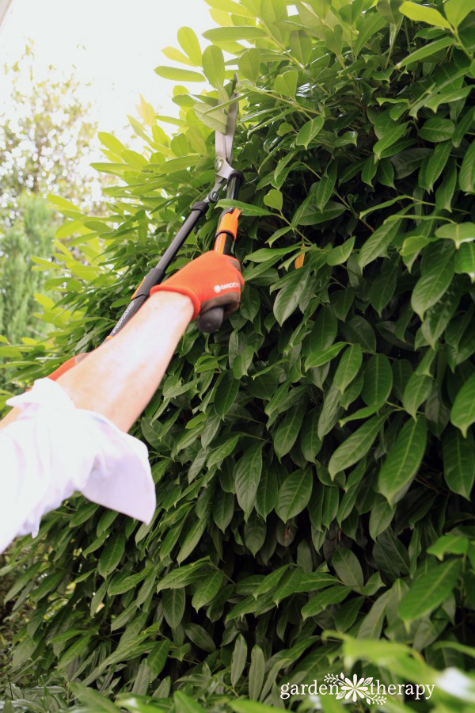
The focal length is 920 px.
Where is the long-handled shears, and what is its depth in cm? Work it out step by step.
Position in the image: (187, 227)
Edges: (56, 377), (237, 78)
Span in pixels = sqrt((237 - 56)^2 + (377 - 78)^2) = 350 px
Actual span ≈ 54.3 cm
Depth = focal length * actual span / span in pixels = 920 * 54.3 / 350 = 142.7 cm
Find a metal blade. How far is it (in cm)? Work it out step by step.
Position in the image: (226, 141)
Edges: (219, 183), (237, 74)
Span in pixels = sqrt((237 - 219)^2 + (183 - 74)^2) = 110 px
Actual span ≈ 17.1 cm
Depth = focal length * actual span / span in pixels = 920 * 17.1 / 110 = 143.0 cm
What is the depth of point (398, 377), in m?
1.221
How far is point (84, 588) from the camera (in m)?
1.705
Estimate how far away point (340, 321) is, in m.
1.318
